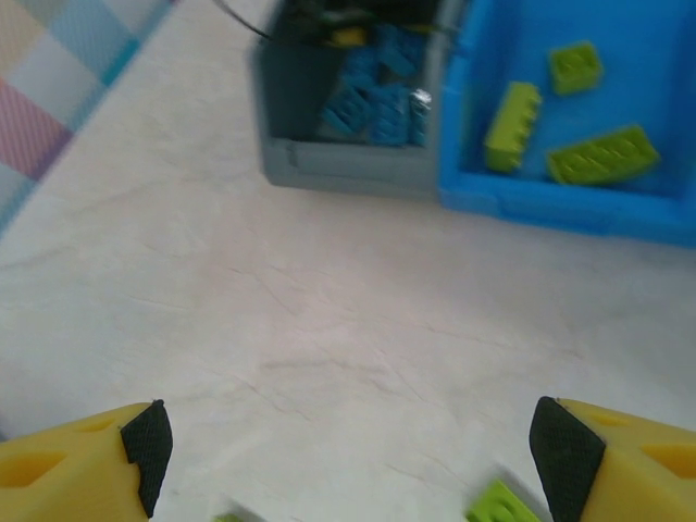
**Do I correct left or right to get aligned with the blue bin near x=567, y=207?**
Pretty sure it's right.

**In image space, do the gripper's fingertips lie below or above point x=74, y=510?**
The gripper's fingertips appear above point x=74, y=510 in the image.

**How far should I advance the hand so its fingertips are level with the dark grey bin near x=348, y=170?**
Estimated 26.0cm.

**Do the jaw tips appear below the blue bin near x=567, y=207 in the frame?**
Yes.

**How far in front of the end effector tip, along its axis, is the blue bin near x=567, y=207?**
18.7cm forward.

